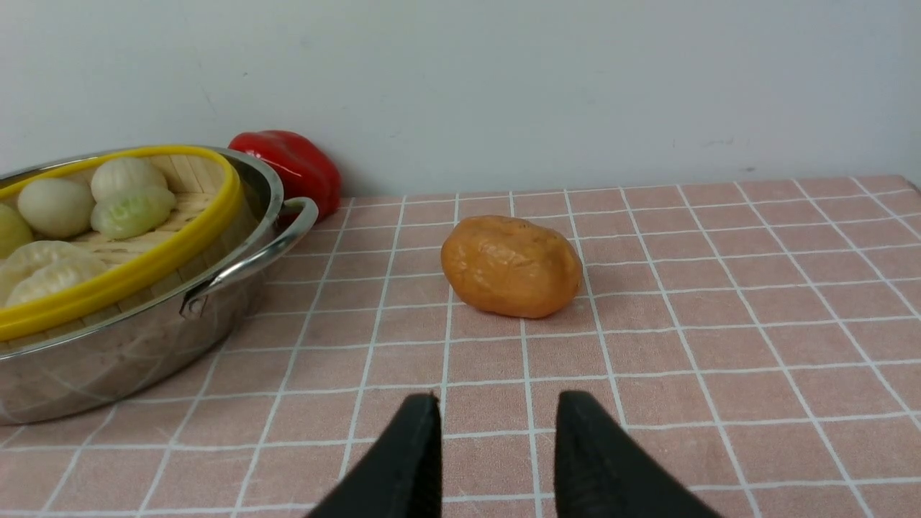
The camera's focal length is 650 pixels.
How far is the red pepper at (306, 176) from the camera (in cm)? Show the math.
True span ≈ 8.8 cm
Endpoints: (255, 131), (338, 205)
Span in the image = sqrt((338 - 255)^2 + (205 - 131)^2) = 111 px
Depth = focal length * true span / span in the image = 650 * 8.8 / 111 = 51.5 cm
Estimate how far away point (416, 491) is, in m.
0.090
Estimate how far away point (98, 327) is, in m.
0.326
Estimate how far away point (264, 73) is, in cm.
53.3
